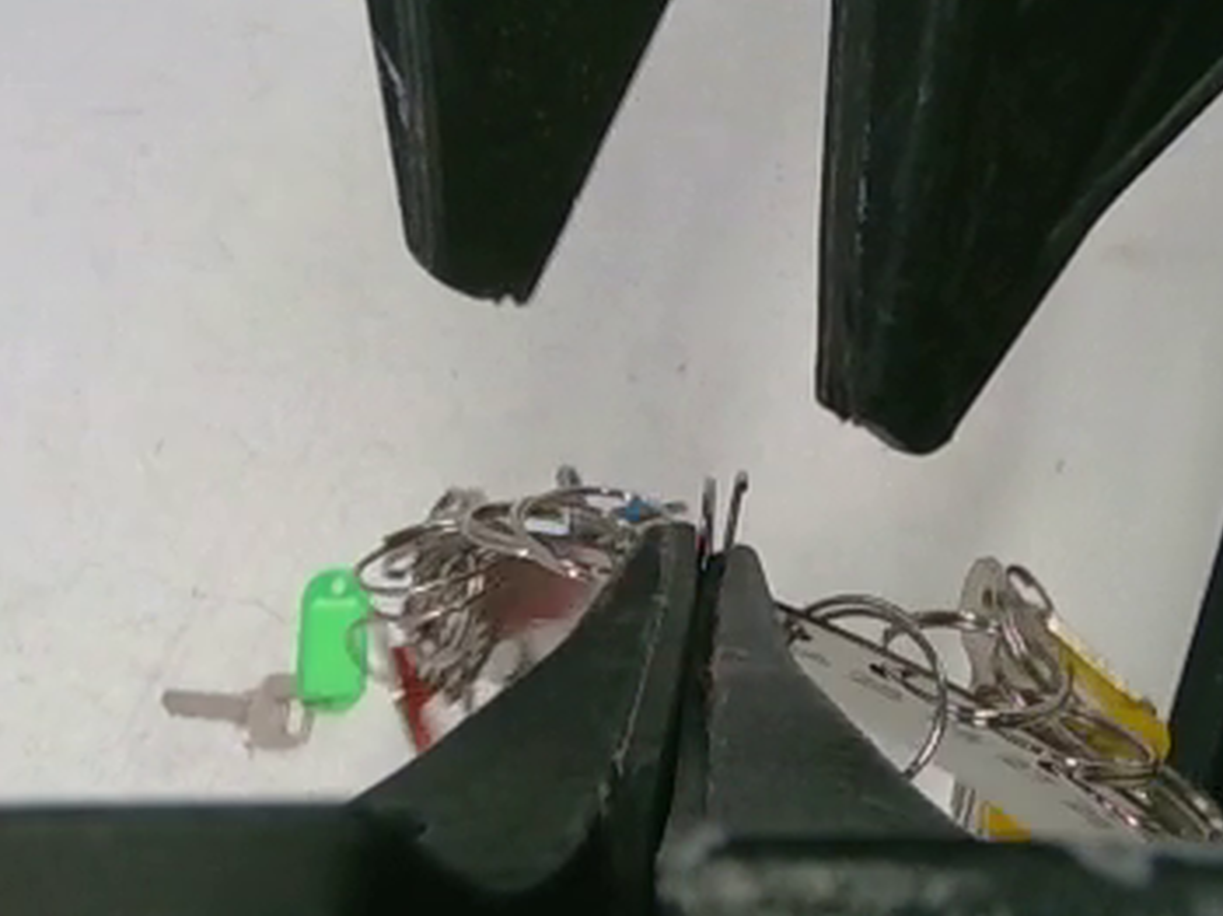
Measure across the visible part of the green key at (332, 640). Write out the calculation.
Real size ≈ 4.8 cm
Edge pixels: (329, 712), (337, 569)
Apparent size = sqrt((337 - 329)^2 + (712 - 569)^2) = 143 px
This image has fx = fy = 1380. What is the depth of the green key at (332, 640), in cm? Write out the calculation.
Depth = focal length * real size / apparent size = 1380 * 4.8 / 143 = 46.3 cm
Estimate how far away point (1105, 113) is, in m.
0.119
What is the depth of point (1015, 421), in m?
0.472
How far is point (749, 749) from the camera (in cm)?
8.8
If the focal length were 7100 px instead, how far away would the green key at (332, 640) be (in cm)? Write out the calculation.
Depth = focal length * real size / apparent size = 7100 * 4.8 / 143 = 238.3 cm
